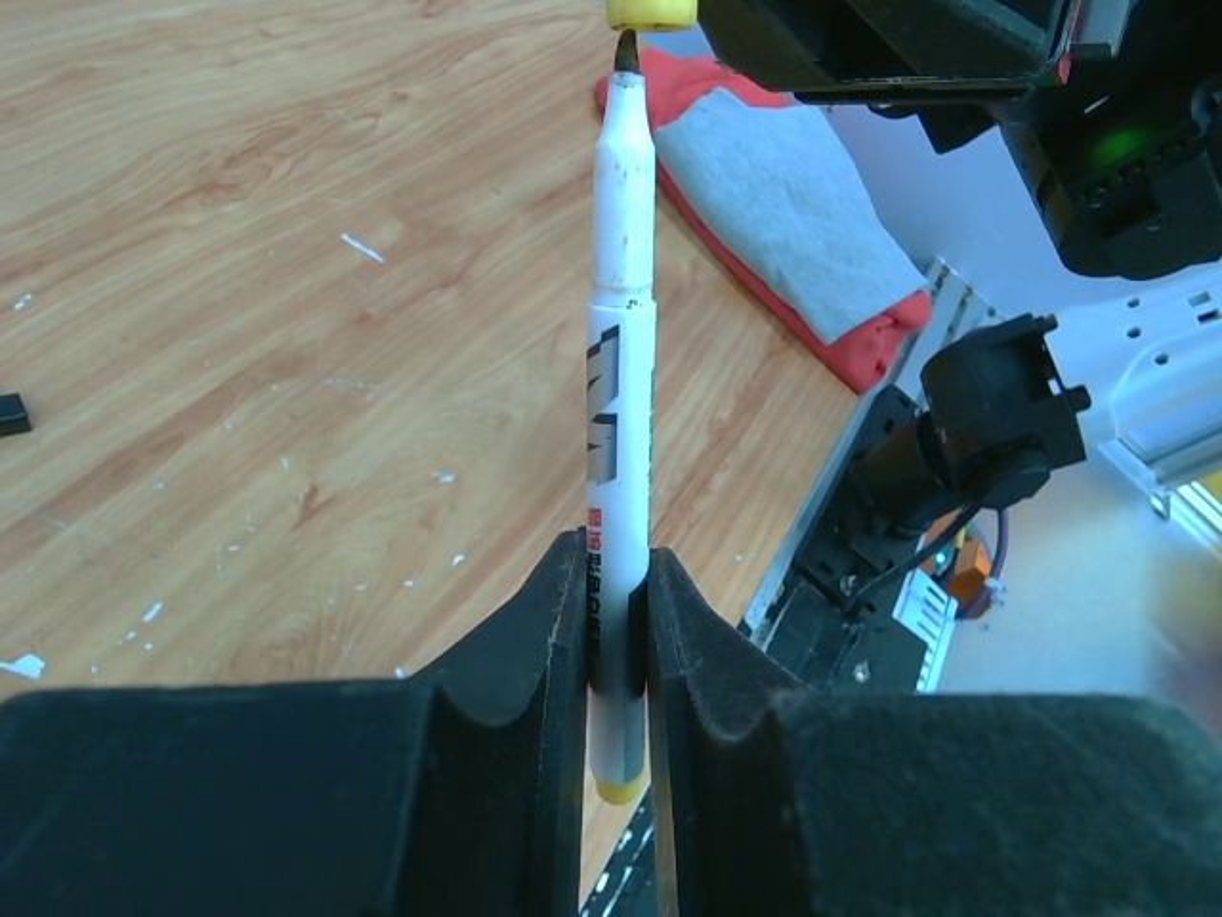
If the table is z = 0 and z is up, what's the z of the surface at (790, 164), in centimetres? about 4.8 cm
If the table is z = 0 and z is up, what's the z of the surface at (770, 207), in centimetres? about 4.0 cm
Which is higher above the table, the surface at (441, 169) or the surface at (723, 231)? the surface at (723, 231)
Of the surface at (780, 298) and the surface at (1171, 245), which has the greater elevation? the surface at (1171, 245)
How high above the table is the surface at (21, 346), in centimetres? about 0.0 cm
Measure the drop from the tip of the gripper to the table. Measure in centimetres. about 20.7 cm
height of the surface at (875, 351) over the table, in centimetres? about 1.8 cm
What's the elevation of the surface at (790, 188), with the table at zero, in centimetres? about 4.5 cm
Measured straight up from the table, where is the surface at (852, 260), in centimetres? about 4.0 cm
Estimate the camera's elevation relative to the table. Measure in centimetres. about 33.2 cm
